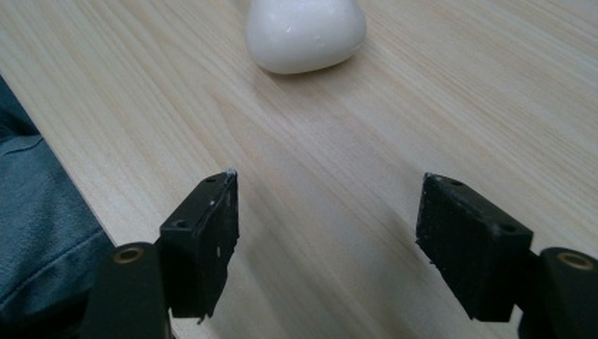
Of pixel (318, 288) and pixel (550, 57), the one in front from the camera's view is pixel (318, 288).
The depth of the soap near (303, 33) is 4.8 in.
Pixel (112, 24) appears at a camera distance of 6.3 in.
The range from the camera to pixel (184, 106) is 5.5 in.
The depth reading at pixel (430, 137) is 5.2 in.
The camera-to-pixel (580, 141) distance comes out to 5.2 in.
